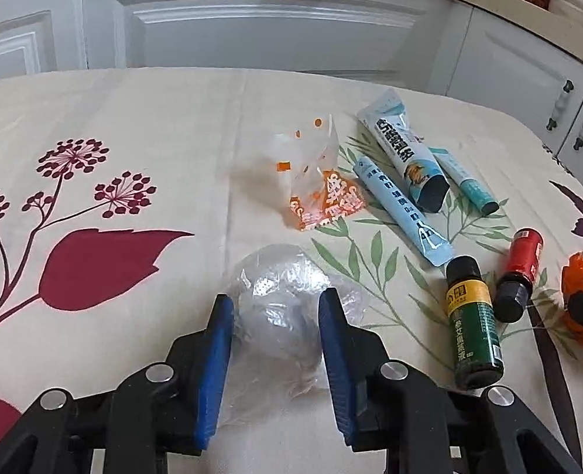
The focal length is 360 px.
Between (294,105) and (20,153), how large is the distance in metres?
0.24

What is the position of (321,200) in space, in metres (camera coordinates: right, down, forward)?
(0.017, -0.021, 0.205)

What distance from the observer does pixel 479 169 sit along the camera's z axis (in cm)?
28.7

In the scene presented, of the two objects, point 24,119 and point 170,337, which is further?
point 24,119

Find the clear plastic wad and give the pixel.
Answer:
[280, 309]

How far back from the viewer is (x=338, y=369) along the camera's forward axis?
0.09 meters

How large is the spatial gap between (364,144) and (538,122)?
602mm

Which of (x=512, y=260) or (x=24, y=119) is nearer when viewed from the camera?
(x=512, y=260)

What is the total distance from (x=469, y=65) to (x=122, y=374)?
90.4 cm

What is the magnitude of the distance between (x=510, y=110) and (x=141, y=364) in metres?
0.84

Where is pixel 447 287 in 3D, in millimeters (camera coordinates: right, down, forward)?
(87, 29, 187)

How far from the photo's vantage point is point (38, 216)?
0.586 ft

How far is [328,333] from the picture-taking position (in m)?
0.10

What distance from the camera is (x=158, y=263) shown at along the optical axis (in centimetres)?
17.1

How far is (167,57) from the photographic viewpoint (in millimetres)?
517

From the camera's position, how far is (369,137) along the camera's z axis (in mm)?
291

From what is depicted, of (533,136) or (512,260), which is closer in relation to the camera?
(512,260)

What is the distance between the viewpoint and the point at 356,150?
0.27 meters
